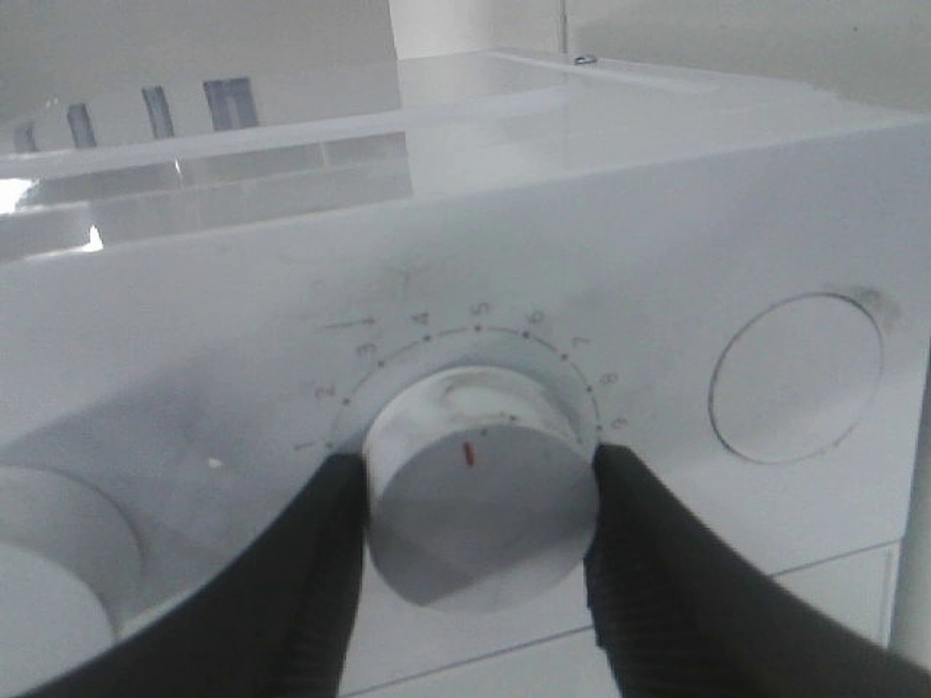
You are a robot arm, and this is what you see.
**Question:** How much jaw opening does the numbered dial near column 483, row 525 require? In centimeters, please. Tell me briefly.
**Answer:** Just about 3.3 centimetres.

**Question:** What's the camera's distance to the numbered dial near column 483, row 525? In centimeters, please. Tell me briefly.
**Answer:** Estimated at 10.7 centimetres.

